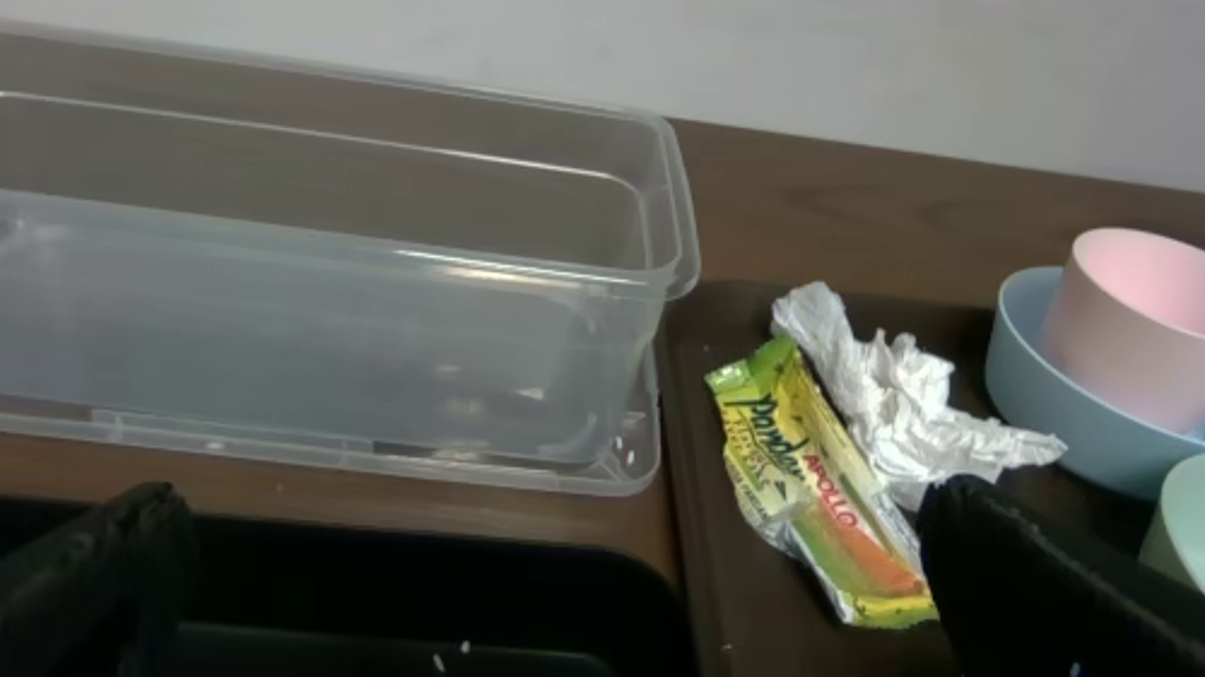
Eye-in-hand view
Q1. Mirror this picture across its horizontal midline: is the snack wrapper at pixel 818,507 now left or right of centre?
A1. right

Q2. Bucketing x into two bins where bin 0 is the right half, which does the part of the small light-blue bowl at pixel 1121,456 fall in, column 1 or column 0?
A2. column 0

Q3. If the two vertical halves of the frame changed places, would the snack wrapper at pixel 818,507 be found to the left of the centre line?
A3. yes

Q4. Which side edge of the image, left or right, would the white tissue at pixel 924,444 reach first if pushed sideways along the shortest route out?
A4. right

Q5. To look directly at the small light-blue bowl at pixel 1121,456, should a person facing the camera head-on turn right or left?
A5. left

